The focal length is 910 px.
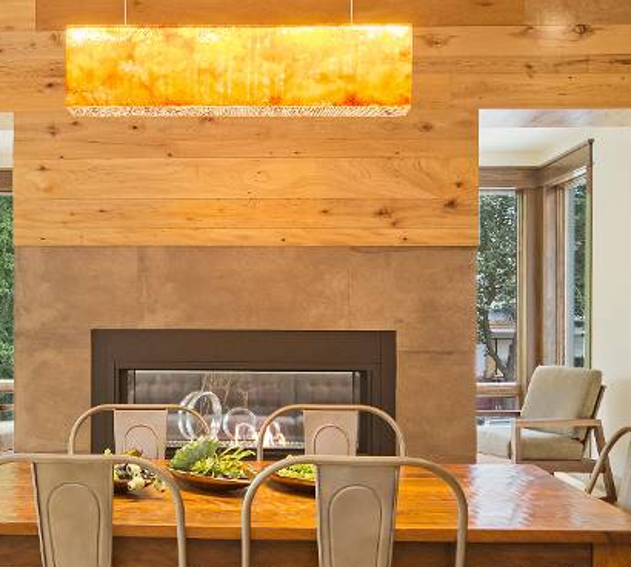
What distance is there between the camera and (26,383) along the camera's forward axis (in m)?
3.79

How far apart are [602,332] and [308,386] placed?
3.03 m

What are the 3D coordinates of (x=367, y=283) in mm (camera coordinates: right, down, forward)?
(212, 2, 3866)

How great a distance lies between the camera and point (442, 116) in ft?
12.7

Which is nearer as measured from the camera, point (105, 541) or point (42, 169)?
point (105, 541)

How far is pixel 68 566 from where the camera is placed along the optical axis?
1.90m

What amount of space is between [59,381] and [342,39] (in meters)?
2.14

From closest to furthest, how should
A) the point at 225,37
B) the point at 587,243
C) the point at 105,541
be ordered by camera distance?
the point at 105,541 < the point at 225,37 < the point at 587,243

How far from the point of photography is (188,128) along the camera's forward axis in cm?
384

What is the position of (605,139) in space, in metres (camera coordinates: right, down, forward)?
(1.90, -0.95, 6.23)

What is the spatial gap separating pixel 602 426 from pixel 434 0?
2970 millimetres

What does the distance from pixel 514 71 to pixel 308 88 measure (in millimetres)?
1822

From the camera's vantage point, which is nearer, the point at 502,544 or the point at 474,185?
the point at 502,544

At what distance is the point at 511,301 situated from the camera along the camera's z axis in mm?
7322

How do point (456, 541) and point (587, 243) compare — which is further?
point (587, 243)

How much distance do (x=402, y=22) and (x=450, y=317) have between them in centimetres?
125

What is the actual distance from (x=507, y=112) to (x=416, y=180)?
52 cm

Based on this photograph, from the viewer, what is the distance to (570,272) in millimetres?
6892

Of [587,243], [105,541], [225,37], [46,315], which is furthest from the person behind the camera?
[587,243]

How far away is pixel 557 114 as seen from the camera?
13.1 feet

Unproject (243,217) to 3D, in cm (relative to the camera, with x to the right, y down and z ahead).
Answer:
(-30, -28, 385)

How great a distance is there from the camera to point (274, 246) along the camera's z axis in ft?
12.6

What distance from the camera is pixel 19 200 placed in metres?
3.84
